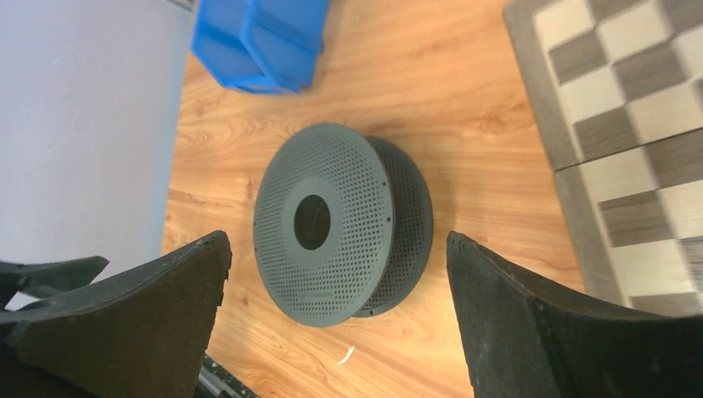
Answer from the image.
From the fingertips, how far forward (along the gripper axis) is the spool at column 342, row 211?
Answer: 0.11 m
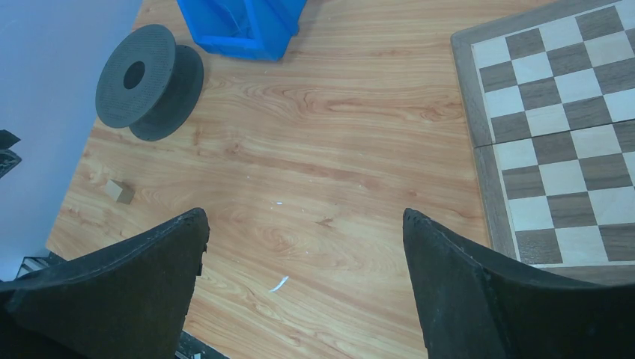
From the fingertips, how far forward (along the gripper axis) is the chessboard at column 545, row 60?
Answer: 0.21 m
